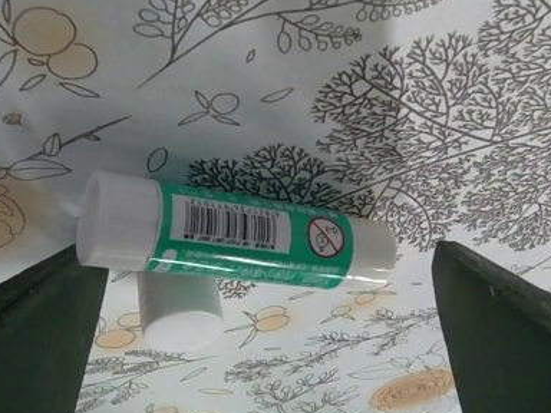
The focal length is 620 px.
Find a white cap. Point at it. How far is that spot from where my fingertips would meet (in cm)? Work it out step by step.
Where the fingertips would meet: at (263, 253), depth ≈ 14.9 cm
White cap: at (178, 297), depth ≈ 14.0 cm
Forward = object depth − fingertip depth = 14.0 − 14.9 = -0.9 cm
Right of the fingertips ≈ -1.9 cm
Down from the fingertips ≈ 0.9 cm
Distance = √(forward² + right² + down²) = √((-0.9)² + (-1.9)² + 0.9²) = 2.3 cm
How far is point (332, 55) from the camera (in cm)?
12.1
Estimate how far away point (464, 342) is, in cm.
12.5
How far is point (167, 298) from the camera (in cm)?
14.0
